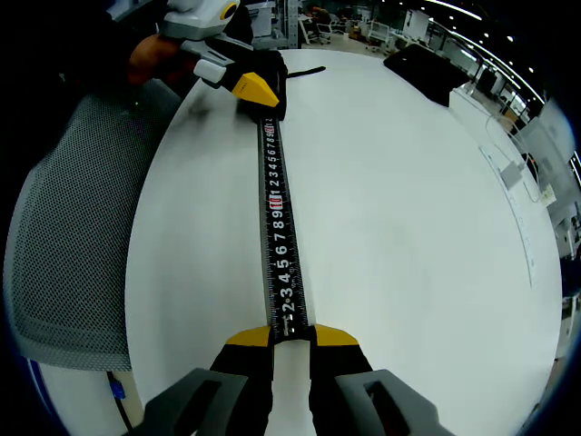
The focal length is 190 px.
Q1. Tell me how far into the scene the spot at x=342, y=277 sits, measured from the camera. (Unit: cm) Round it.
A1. 14 cm, roughly.

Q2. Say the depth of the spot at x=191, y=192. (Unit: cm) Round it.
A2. Approximately 17 cm.

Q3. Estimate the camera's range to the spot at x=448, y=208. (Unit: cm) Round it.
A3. It's 16 cm away.

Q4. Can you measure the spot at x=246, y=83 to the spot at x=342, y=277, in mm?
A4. Best guess: 202 mm.

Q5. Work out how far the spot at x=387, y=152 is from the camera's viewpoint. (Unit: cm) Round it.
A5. Somewhere near 19 cm.

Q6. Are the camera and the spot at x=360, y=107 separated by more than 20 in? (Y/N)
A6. N

